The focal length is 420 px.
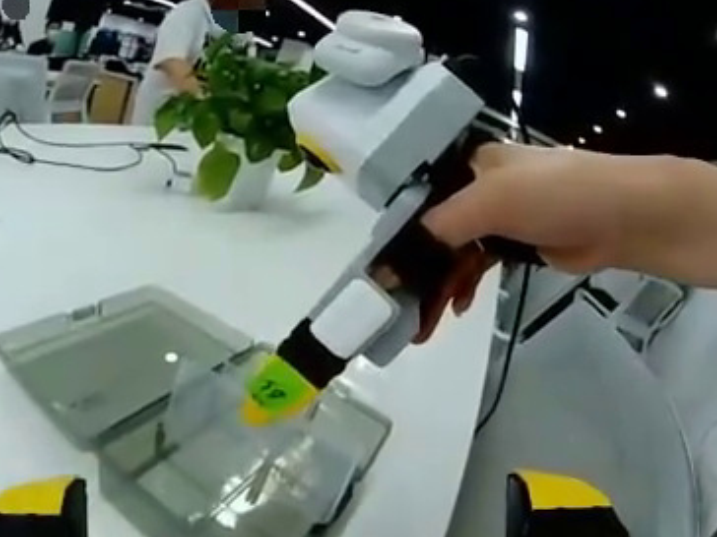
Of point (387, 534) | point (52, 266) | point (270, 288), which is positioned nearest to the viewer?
point (387, 534)

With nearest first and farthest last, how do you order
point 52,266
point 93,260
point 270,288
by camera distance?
point 52,266
point 93,260
point 270,288

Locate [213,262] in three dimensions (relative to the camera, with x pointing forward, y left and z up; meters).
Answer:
(0.486, 0.176, 0.009)

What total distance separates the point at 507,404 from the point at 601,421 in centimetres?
13.7

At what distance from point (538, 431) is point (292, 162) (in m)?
0.602

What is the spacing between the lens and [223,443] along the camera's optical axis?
0.808 ft

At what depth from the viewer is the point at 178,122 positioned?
0.603 meters

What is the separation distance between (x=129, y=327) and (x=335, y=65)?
0.241m

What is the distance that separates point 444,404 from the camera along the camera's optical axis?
0.409 meters

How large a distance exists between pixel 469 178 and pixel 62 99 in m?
2.919

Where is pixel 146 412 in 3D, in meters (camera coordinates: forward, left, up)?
(0.196, 0.114, -0.079)

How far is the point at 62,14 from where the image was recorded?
2364mm

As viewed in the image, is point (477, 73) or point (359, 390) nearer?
point (477, 73)

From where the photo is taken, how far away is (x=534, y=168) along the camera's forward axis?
152 millimetres

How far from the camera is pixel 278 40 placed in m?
4.905

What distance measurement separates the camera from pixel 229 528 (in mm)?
190

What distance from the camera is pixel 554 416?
331 millimetres

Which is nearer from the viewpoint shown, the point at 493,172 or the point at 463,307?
the point at 493,172

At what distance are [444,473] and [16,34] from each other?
4.192 metres

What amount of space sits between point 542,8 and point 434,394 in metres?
4.280

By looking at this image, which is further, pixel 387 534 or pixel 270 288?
pixel 270 288

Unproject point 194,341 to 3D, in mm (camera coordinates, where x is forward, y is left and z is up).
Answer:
(294, 124, -55)

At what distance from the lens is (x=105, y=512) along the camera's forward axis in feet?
0.526
